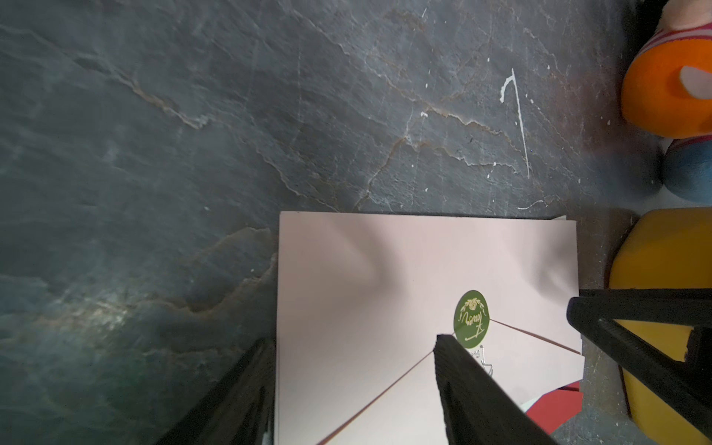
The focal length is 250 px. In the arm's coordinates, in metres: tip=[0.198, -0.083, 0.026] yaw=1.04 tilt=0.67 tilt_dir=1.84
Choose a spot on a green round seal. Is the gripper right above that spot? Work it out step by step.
Green round seal: pixel (471, 319)
Where the gripper would land: (335, 334)
Error right in the image ≈ 0.089 m
Error up in the image ≈ -0.011 m, ignoring height (the point only appears above the landing spot because of the viewpoint)
Image right, in the arm's axes = (cos(yaw), sin(yaw)) = (cos(1.04), sin(1.04)) = (0.506, 0.862)
Image up, in the arm's axes = (-sin(yaw), cos(yaw)) = (-0.862, 0.506)
Move = error right * image right + error up * image up = 0.089 * (0.506, 0.862) + (-0.011) * (-0.862, 0.506) = (0.055, 0.071) m
Goal = tip + move = (0.198, -0.083) + (0.055, 0.071) = (0.253, -0.012) m
Distance to move = sqrt(0.055^2 + 0.071^2) = 0.090 m
Lined up (within 0.02 m)? 0.090 >= 0.02, so no
